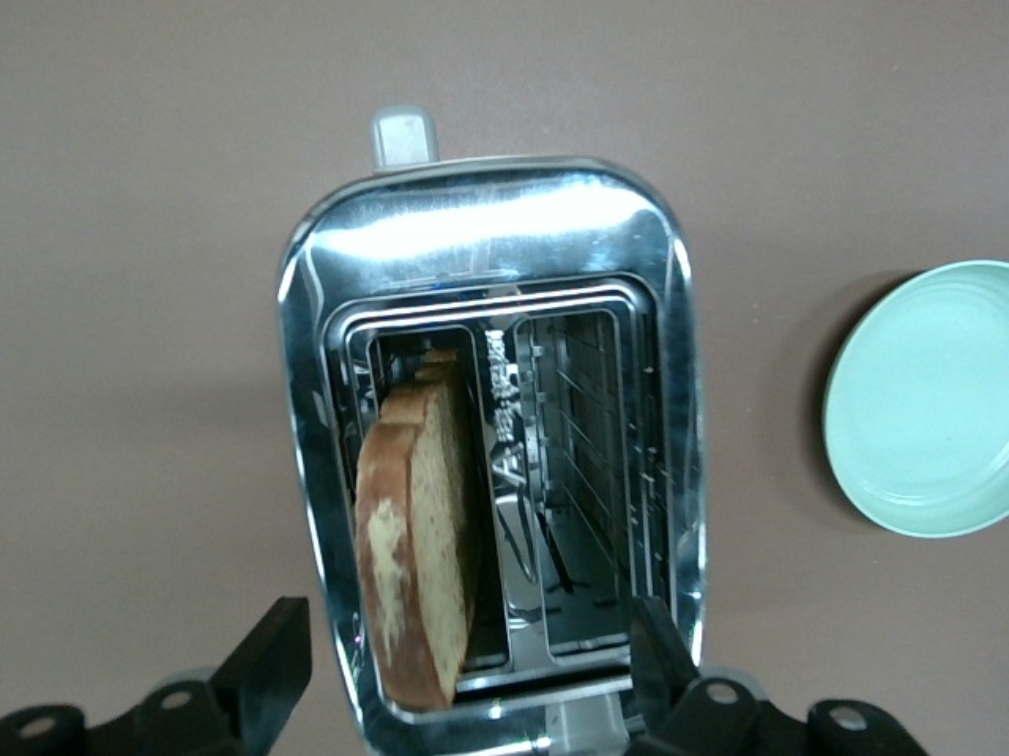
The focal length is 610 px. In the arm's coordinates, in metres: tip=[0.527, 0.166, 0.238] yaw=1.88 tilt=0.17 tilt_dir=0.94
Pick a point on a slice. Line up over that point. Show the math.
Slice: at (418, 552)
Where the gripper would land: (463, 494)
Gap right in the image ≈ -0.015 m
Gap up in the image ≈ 0.007 m, ignoring height (the point only appears below the landing spot because of the viewpoint)
Image right, in the arm's axes = (cos(yaw), sin(yaw)) = (cos(1.88), sin(1.88)) = (-0.304, 0.953)
Image up, in the arm's axes = (-sin(yaw), cos(yaw)) = (-0.953, -0.304)
Move = gap right · image right + gap up · image up = -0.015 · (-0.304, 0.953) + 0.007 · (-0.953, -0.304) = (-0.002, -0.016) m
Goal = tip + move = (0.527, 0.166) + (-0.002, -0.016) = (0.525, 0.150) m
Length of the move = √((-0.002)² + (-0.016)²) = 0.016 m
Lined up before the move (within 0.02 m)? 0.016 < 0.02, so yes
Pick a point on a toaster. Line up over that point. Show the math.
Toaster: at (538, 266)
Where the gripper would land: (463, 494)
Gap right in the image ≈ 0.029 m
Gap up in the image ≈ 0.090 m
Image right, in the arm's axes = (cos(yaw), sin(yaw)) = (cos(1.88), sin(1.88)) = (-0.304, 0.953)
Image up, in the arm's axes = (-sin(yaw), cos(yaw)) = (-0.953, -0.304)
Move = gap right · image right + gap up · image up = 0.029 · (-0.304, 0.953) + 0.090 · (-0.953, -0.304) = (-0.095, 0.000) m
Goal = tip + move = (0.527, 0.166) + (-0.095, 0.000) = (0.432, 0.166) m
Length of the move = √((-0.095)² + 0.000²) = 0.095 m
Lined up before the move (within 0.02 m)? 0.095 ≥ 0.02, so no
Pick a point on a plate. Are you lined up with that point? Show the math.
Plate: at (916, 410)
Where the gripper would land: (463, 494)
Gap right in the image ≈ 0.331 m
Gap up in the image ≈ -0.023 m, ignoring height (the point only appears above the landing spot because of the viewpoint)
Image right, in the arm's axes = (cos(yaw), sin(yaw)) = (cos(1.88), sin(1.88)) = (-0.304, 0.953)
Image up, in the arm's axes = (-sin(yaw), cos(yaw)) = (-0.953, -0.304)
Move = gap right · image right + gap up · image up = 0.331 · (-0.304, 0.953) + (-0.023) · (-0.953, -0.304) = (-0.079, 0.322) m
Goal = tip + move = (0.527, 0.166) + (-0.079, 0.322) = (0.448, 0.488) m
Length of the move = √((-0.079)² + 0.322²) = 0.332 m
Lined up (within 0.02 m)? 0.332 ≥ 0.02, so no
